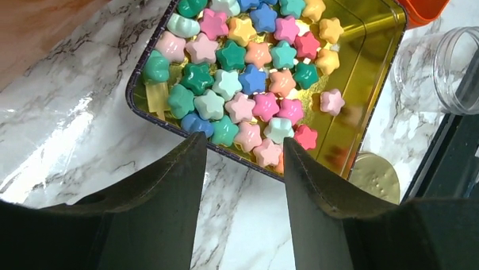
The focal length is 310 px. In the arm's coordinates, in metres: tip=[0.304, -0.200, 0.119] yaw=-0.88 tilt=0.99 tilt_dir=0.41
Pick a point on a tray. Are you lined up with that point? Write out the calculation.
Tray: pixel (373, 18)
Where the gripper would land if it went straight down: (215, 139)
Offset right in the image ≈ 0.155 m
Offset up in the image ≈ 0.104 m
Image right, in the arm's axes = (cos(yaw), sin(yaw)) = (cos(-0.88), sin(-0.88)) = (0.637, -0.771)
Image up, in the arm's axes = (-sin(yaw), cos(yaw)) = (0.771, 0.637)
Move = offset right · image right + offset up · image up = 0.155 · (0.637, -0.771) + 0.104 · (0.771, 0.637) = (0.179, -0.053) m
Target = tip + move = (0.304, -0.200) + (0.179, -0.053) = (0.483, -0.253) m
Distance to move = √(0.179² + (-0.053)²) = 0.187 m
Lined up (within 0.02 m)? 0.187 ≥ 0.02, so no
